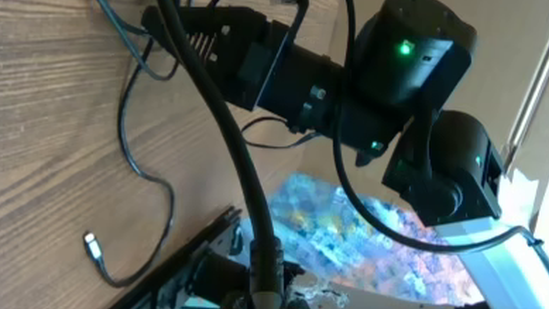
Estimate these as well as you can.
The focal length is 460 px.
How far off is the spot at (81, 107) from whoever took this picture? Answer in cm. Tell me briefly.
It's 36.1 cm away.
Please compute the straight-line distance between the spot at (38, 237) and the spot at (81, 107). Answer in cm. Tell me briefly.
Looks like 10.8 cm.
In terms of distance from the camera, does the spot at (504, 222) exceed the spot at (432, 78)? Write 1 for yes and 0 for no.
1
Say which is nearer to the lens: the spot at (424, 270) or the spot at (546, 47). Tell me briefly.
The nearer one is the spot at (546, 47).
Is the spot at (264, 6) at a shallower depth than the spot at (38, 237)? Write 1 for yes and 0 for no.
0
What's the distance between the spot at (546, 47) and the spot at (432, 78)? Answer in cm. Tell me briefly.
Somewhere around 73.4 cm.
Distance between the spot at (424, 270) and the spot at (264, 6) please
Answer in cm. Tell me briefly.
I get 79.0 cm.
